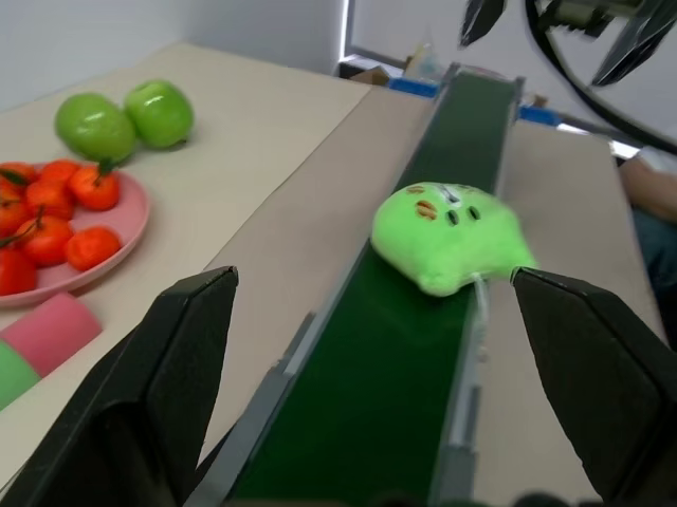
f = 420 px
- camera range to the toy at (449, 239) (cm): 25.2
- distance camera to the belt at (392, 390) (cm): 22.1
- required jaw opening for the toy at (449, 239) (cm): 9.2
